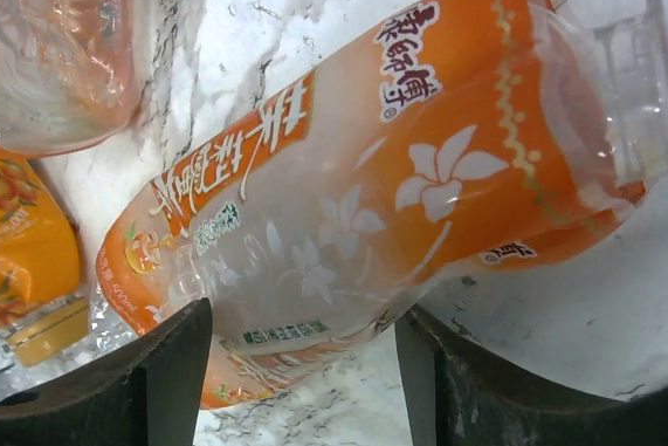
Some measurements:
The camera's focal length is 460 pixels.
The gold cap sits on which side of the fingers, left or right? Left
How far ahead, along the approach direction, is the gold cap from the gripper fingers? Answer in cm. ~3.6 cm
